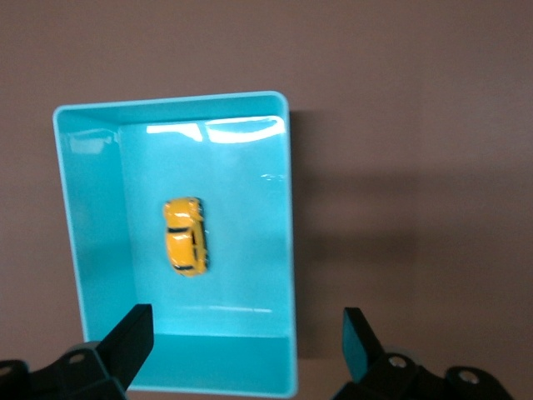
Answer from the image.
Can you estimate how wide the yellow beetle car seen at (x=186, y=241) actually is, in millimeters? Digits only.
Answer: 47
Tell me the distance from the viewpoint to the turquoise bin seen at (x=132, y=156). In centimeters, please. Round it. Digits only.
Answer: 43
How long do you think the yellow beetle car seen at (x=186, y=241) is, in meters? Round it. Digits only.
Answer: 0.10
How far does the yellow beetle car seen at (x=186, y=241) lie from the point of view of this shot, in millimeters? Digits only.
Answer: 410
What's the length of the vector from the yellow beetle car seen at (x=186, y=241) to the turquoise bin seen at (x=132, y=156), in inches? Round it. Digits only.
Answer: 5
